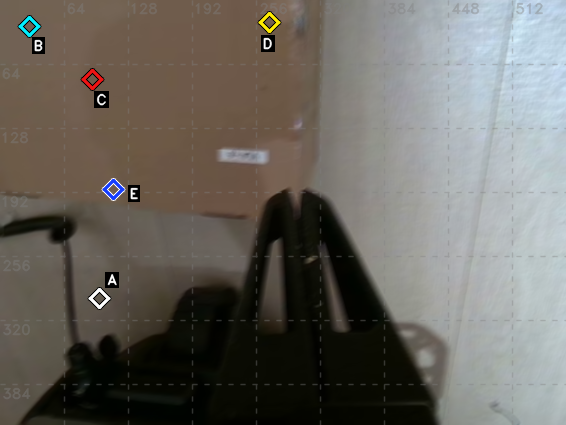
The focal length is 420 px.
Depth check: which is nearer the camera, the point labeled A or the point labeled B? The point labeled B
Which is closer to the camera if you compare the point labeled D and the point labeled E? The point labeled D
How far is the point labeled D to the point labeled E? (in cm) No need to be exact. Around 21 cm
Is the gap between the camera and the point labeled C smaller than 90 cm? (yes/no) Yes
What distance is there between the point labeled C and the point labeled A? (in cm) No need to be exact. Around 44 cm
